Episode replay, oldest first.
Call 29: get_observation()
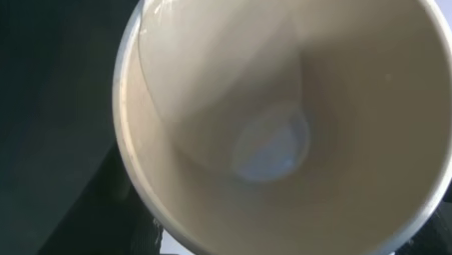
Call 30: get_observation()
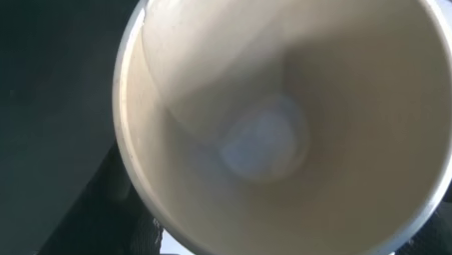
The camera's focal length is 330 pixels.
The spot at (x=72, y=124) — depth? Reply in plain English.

233 mm or so.

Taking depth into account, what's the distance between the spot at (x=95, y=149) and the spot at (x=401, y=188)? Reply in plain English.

Roughly 209 mm in a straight line.

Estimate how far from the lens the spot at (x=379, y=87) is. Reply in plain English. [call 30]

92 mm.

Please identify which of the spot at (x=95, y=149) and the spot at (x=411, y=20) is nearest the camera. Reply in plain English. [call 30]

It's the spot at (x=411, y=20).

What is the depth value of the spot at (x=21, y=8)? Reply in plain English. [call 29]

Its depth is about 190 mm.

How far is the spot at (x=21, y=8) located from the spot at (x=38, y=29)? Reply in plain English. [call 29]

Straight line: 15 mm.

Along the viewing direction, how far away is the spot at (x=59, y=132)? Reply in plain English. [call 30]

Around 233 mm.

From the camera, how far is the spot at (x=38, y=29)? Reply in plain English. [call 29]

It's about 201 mm away.

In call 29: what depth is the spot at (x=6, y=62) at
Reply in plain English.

About 201 mm.

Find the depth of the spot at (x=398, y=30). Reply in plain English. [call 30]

Roughly 78 mm.

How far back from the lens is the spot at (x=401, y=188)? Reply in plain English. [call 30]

Its depth is about 74 mm.

